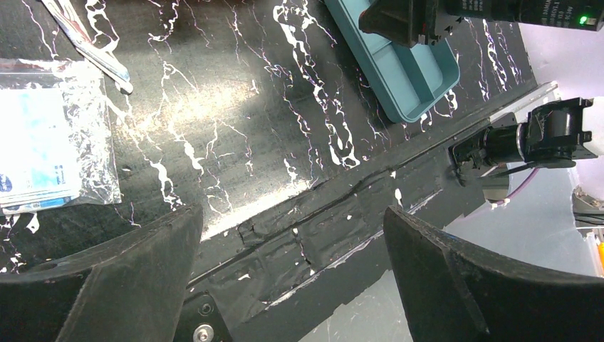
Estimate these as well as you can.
Give me the difference in range between the spot at pixel <575, 84> and the tray @ <413, 78>, the first being farther. A rough figure will do.
The gap is 178mm.
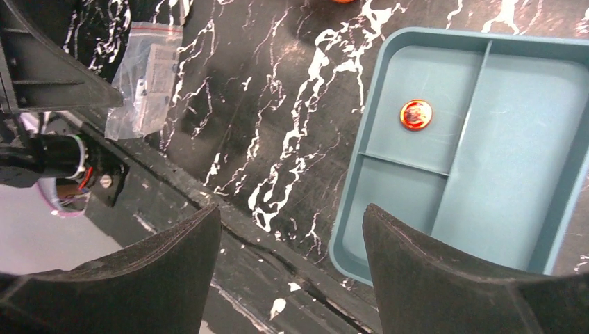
Give me the difference in range between the spot at pixel <198, 65> and the spot at pixel <423, 25>, the first being farther. A rough figure will do.
The gap is 103mm.
